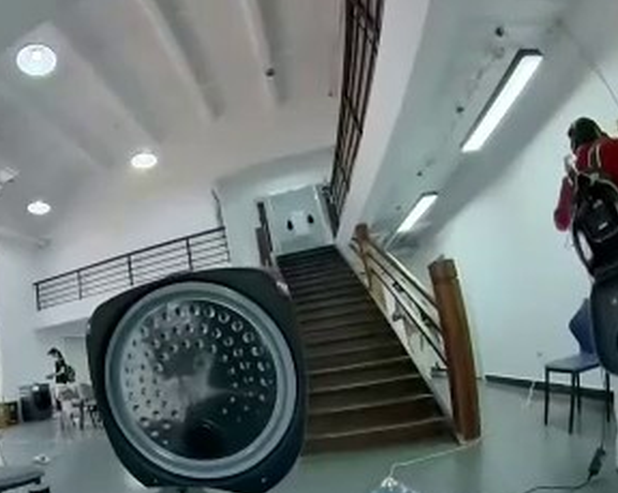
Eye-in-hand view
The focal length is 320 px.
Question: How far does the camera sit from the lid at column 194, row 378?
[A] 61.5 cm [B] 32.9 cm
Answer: [B] 32.9 cm

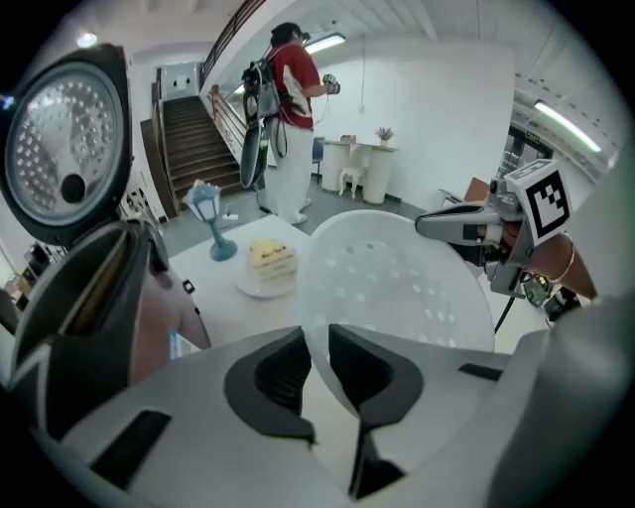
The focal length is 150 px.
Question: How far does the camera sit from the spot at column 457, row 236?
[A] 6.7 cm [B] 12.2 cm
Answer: [B] 12.2 cm

